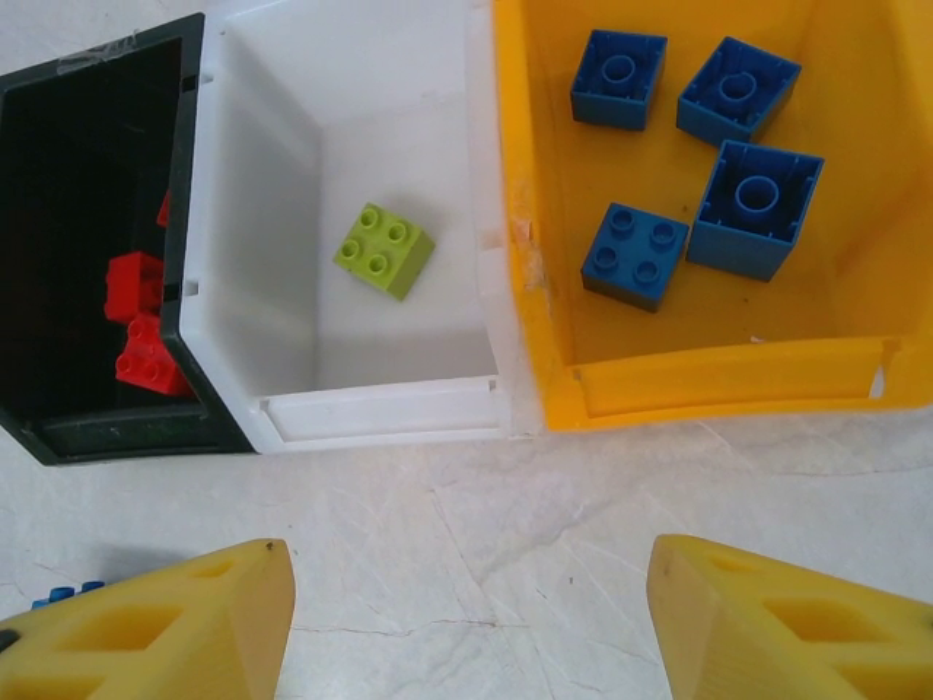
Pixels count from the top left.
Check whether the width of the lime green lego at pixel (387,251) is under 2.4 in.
yes
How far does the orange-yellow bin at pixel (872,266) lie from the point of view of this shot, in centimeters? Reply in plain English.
The orange-yellow bin at pixel (872,266) appears at a camera distance of 18.3 cm.
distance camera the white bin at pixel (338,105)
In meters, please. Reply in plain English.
The camera sees the white bin at pixel (338,105) at a depth of 0.283 m.
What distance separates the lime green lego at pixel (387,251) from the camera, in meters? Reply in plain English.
The lime green lego at pixel (387,251) lies at roughly 0.252 m from the camera.
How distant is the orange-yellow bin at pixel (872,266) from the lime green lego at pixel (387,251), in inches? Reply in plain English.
Measured point to point, the lime green lego at pixel (387,251) and the orange-yellow bin at pixel (872,266) are 7.1 in apart.
